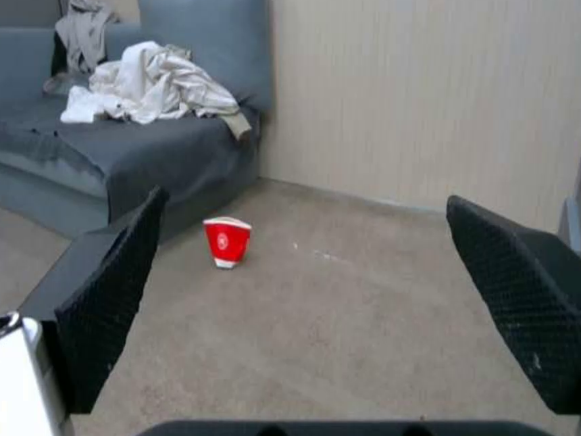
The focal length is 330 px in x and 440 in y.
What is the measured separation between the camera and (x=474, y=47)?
1.08 m

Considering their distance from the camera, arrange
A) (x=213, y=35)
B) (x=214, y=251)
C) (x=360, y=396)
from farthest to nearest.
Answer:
(x=213, y=35), (x=214, y=251), (x=360, y=396)

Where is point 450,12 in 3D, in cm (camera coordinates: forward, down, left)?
(108.7, -51.0, -52.8)

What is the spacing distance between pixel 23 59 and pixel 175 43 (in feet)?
2.98

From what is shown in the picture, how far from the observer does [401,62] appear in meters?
1.19

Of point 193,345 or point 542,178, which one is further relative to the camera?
point 542,178

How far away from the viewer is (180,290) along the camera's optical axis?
918 millimetres

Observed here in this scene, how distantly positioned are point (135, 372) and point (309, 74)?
40.87 inches

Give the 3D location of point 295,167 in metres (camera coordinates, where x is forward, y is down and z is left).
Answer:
(1.492, -0.169, -0.022)

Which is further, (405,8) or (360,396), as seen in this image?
(405,8)

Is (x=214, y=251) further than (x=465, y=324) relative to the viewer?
Yes

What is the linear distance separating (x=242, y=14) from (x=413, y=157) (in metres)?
0.78

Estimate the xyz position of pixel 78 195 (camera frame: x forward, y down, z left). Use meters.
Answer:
(1.010, -0.052, 0.663)

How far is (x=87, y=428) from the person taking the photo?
59.5 cm

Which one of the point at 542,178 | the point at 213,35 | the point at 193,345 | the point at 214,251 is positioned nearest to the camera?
the point at 193,345

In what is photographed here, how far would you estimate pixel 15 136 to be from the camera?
109.3cm

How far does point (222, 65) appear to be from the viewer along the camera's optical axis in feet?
4.33

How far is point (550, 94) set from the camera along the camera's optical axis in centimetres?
102.6

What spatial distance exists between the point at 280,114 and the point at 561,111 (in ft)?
3.25

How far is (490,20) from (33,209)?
5.532 feet

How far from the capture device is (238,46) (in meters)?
1.30

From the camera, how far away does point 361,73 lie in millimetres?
1261

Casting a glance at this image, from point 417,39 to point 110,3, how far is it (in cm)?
160.9
